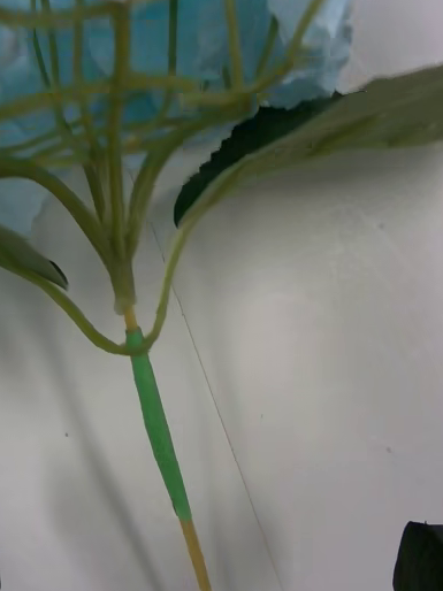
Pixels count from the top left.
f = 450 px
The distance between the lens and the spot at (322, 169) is 14.5 centimeters.
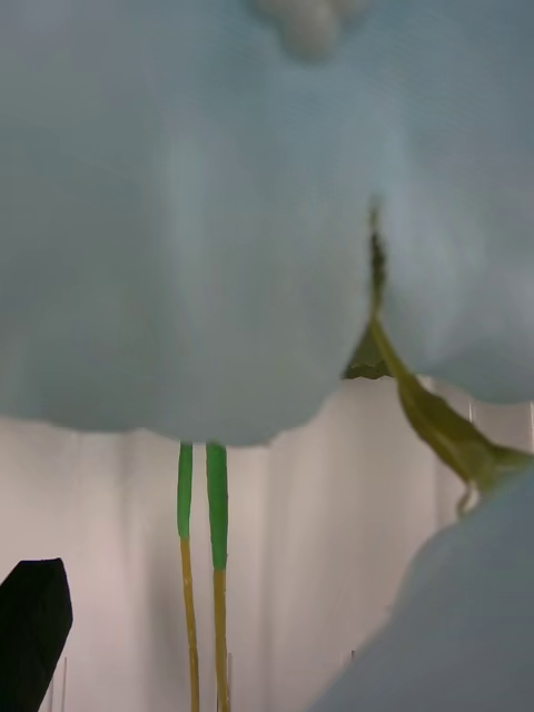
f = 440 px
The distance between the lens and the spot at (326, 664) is 16.6 centimeters.
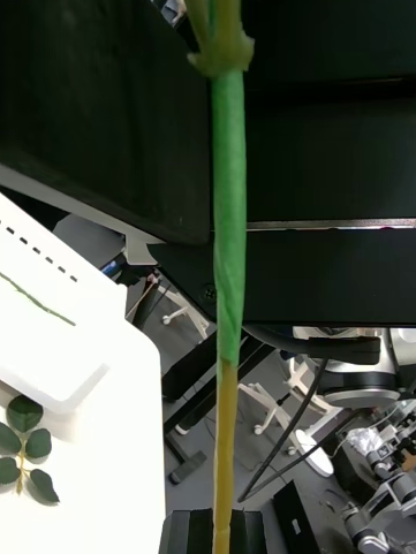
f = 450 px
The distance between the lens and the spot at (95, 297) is 78.6 centimeters.
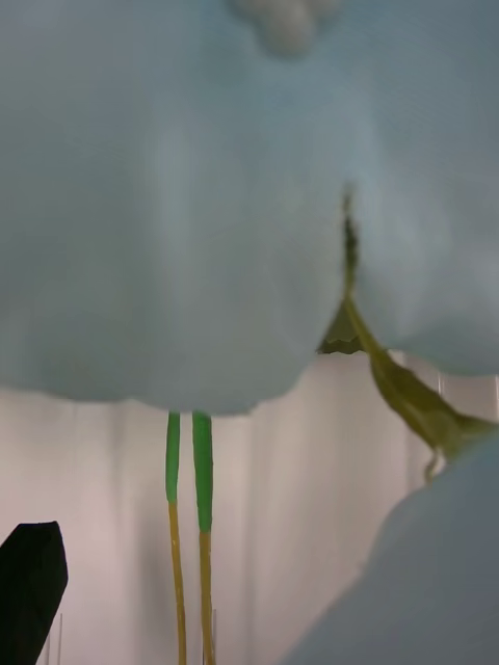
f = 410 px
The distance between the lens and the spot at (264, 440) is 17.4 centimeters.
